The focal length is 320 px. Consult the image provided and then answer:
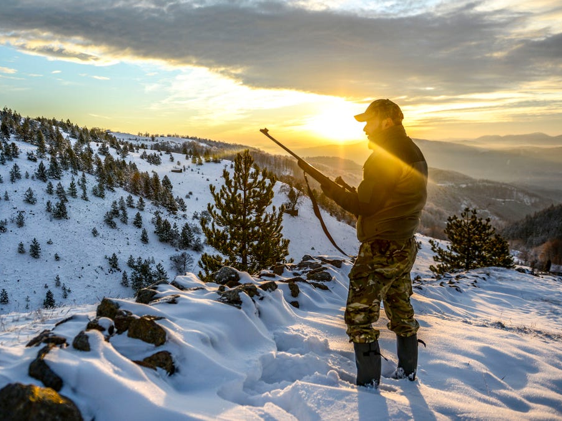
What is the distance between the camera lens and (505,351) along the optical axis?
14.4 feet

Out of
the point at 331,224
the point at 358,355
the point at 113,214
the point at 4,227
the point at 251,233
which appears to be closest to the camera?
the point at 358,355

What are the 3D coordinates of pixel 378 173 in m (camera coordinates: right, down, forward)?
(0.97, -0.37, 3.27)

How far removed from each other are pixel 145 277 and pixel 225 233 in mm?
19339

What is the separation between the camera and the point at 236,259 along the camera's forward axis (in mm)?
13689

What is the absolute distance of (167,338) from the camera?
9.58 feet

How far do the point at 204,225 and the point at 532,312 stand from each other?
11.1m

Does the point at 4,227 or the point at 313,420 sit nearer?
the point at 313,420

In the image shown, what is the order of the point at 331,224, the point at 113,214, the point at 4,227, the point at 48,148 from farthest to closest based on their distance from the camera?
the point at 331,224 > the point at 48,148 > the point at 113,214 > the point at 4,227

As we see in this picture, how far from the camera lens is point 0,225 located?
28587 mm

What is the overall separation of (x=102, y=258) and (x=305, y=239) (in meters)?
32.3

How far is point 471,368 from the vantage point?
380 centimetres

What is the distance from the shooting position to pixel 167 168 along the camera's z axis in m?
75.2

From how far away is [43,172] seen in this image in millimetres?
37224

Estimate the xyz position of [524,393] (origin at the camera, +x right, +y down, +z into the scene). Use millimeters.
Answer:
(2451, 1861, 3384)

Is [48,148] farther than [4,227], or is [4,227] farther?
[48,148]

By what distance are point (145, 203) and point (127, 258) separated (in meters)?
15.7

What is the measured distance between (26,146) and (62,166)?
1010 cm

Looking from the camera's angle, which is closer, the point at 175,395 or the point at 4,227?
the point at 175,395

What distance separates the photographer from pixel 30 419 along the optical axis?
5.29 feet

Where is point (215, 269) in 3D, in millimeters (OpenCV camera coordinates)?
(-2647, 2329, 12331)

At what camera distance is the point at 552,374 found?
152 inches

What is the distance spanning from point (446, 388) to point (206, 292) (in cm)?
323
